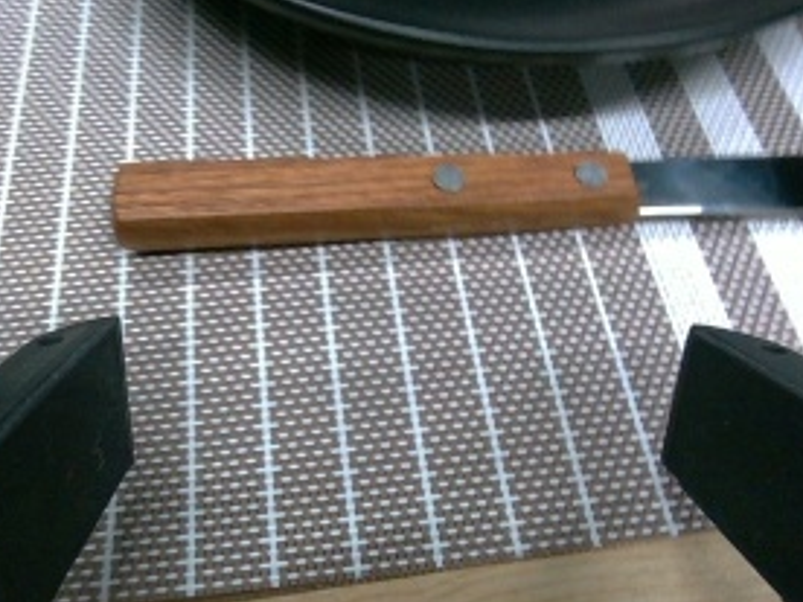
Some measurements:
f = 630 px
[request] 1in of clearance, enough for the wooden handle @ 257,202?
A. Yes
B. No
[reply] A
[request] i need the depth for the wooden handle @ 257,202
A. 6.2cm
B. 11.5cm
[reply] B
